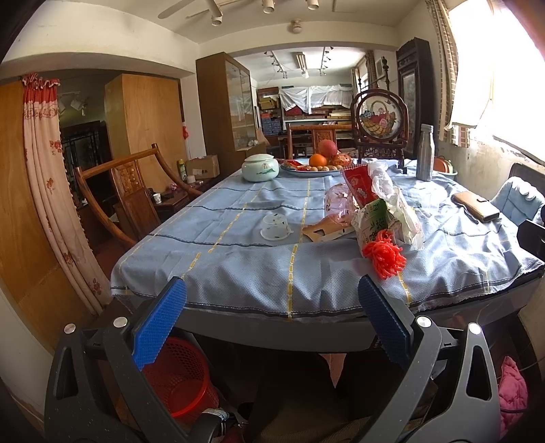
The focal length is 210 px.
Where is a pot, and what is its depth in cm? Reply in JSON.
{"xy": [260, 166], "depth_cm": 71.6}
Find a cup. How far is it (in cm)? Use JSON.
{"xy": [275, 228], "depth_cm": 41.1}
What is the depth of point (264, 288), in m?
0.249
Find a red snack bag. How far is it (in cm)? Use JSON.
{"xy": [358, 180], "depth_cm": 35.2}
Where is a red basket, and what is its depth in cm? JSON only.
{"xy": [178, 376], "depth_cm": 37.1}
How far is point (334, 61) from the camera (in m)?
3.375
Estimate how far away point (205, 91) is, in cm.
226.1
